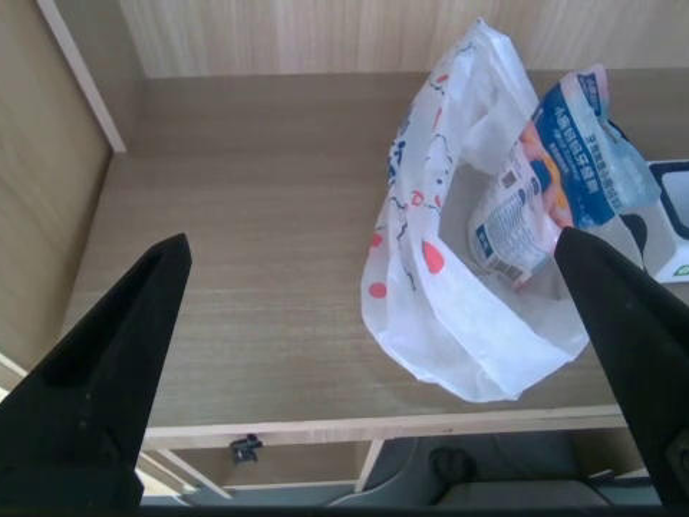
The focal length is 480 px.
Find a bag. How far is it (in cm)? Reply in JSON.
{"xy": [481, 336], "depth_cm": 34.5}
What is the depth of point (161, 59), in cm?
58.5
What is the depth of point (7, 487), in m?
0.065
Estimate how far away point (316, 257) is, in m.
0.459
